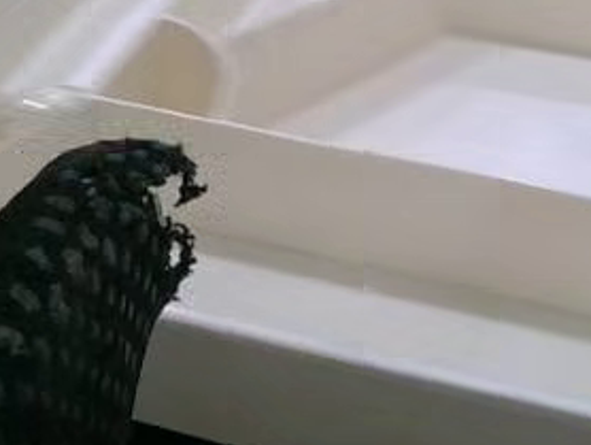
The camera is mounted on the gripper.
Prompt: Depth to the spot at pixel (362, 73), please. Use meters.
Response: 0.216 meters

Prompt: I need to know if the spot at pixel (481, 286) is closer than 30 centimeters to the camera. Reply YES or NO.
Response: YES

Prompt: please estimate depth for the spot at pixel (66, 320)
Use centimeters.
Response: 7.5 centimeters

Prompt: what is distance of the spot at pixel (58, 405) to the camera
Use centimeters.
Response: 7.2 centimeters

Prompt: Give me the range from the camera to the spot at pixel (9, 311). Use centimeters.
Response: 7.1 centimeters

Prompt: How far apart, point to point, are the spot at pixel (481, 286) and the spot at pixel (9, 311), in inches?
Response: 4.1 inches

